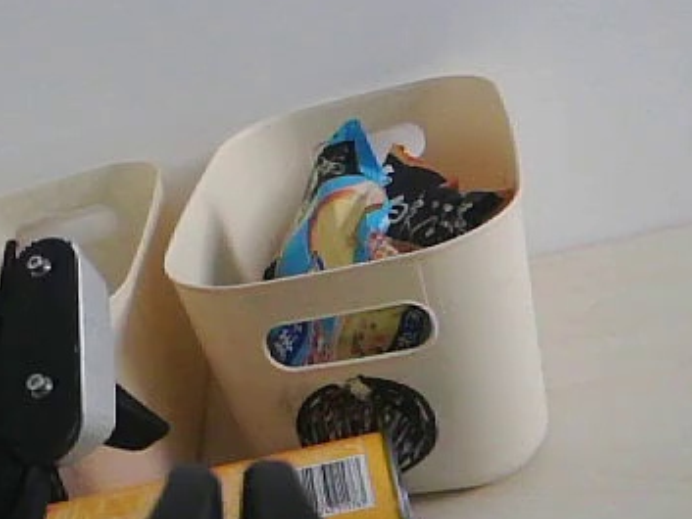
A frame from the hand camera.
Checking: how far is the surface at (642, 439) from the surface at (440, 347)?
Roughly 12.2 centimeters.
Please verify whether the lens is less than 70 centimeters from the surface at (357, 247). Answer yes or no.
Yes.
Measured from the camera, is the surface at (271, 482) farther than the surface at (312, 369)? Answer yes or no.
No.
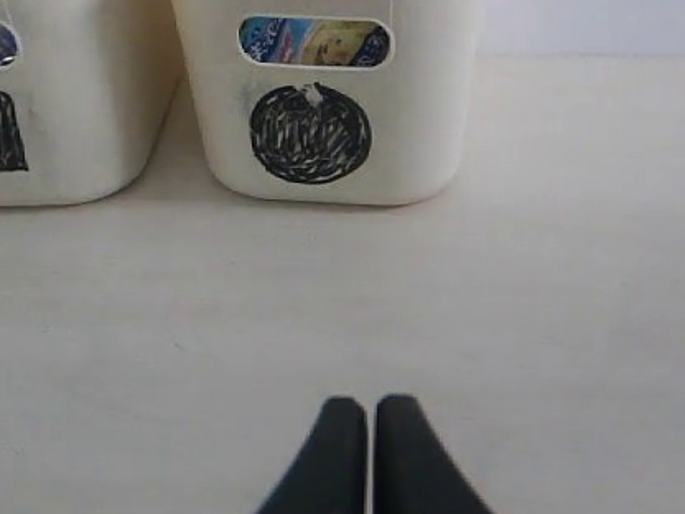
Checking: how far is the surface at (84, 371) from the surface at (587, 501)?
Roughly 22.3 centimeters.
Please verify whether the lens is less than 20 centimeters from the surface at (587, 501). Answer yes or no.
No.
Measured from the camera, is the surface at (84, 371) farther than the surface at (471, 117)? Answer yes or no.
No.
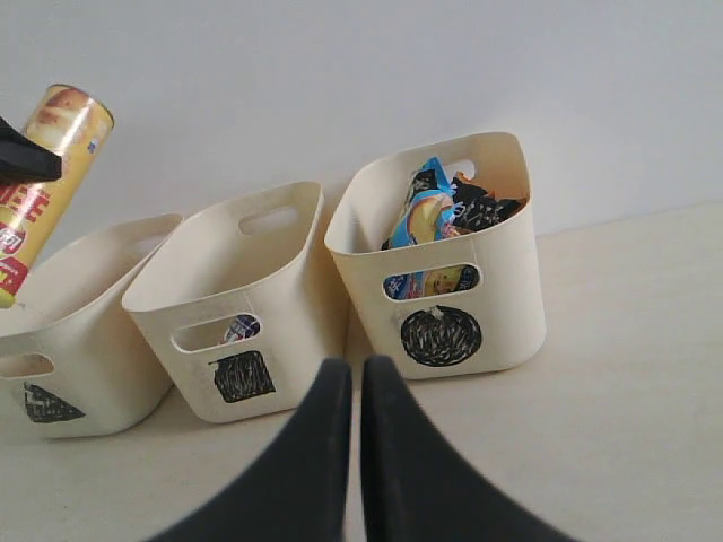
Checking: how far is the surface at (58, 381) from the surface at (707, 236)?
Roughly 65.8 centimeters.
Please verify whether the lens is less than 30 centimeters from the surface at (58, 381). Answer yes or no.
No.
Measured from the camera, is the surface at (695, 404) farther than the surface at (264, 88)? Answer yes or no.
No.
